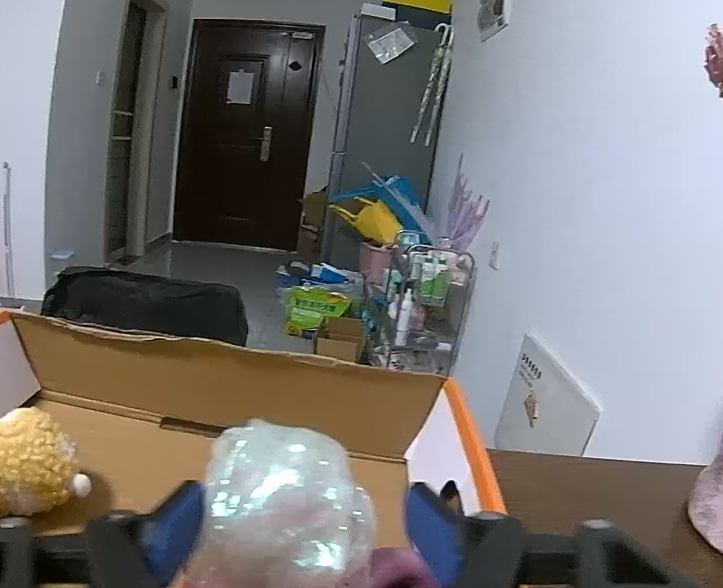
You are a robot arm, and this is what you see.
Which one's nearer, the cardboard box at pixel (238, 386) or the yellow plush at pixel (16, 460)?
The yellow plush
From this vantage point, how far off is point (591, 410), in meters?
0.892 meters
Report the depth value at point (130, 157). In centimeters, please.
342.1 centimeters
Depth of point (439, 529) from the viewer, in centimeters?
9.6 centimeters
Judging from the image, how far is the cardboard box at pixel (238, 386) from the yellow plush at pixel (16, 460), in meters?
0.155 meters
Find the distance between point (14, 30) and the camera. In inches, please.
73.1 inches
